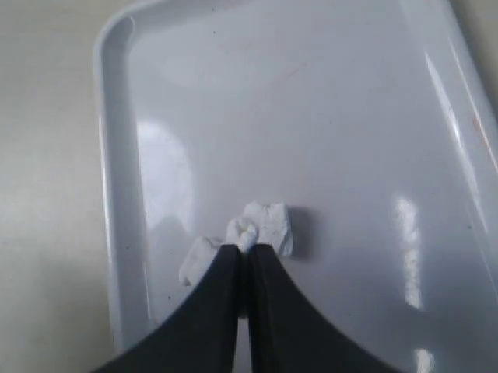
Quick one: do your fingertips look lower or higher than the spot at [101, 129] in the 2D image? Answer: lower
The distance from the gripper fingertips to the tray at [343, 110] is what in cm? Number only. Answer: 11.2
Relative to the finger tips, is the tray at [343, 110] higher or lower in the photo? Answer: higher
